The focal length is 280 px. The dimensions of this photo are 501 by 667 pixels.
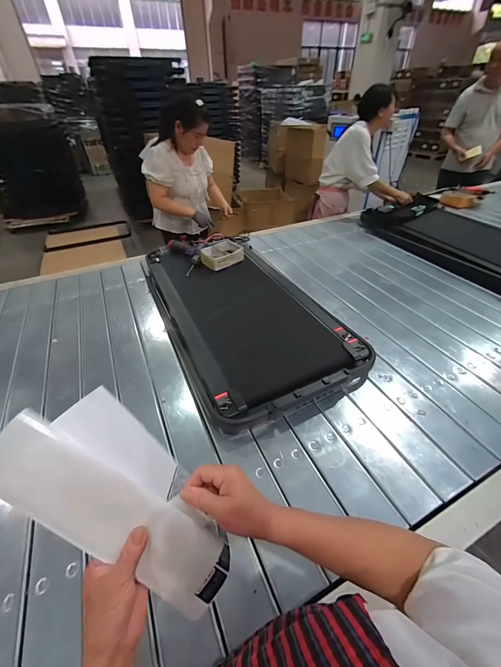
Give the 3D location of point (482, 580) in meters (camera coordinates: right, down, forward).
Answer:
(0.206, 0.219, 0.246)

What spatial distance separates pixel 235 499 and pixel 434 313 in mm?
1228

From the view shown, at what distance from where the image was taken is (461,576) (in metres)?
0.25

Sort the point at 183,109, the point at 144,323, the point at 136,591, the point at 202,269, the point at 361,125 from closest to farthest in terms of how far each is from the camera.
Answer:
the point at 136,591 < the point at 144,323 < the point at 202,269 < the point at 183,109 < the point at 361,125

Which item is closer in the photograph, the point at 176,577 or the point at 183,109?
the point at 176,577

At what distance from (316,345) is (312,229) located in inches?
44.39

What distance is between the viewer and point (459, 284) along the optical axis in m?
1.47

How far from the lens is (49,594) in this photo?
19.91 inches

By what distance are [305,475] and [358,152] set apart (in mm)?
2028

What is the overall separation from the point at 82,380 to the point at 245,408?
565 millimetres

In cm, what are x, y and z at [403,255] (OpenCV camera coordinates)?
(96.0, -49.0, 174.1)

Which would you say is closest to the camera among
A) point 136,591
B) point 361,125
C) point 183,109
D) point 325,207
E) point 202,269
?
point 136,591

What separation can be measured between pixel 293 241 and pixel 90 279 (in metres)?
1.18

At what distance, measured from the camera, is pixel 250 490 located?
0.32m

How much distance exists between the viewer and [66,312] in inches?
46.82

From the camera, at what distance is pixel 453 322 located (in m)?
1.12

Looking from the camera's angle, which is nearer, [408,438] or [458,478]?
[458,478]

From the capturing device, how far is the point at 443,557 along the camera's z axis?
0.922ft

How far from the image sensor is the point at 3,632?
470 millimetres

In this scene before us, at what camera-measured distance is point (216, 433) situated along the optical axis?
29.16 inches

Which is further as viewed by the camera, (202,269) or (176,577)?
(202,269)

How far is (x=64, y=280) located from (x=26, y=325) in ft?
1.34

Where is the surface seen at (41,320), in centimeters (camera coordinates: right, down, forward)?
(-85.8, -5.4, 114.0)
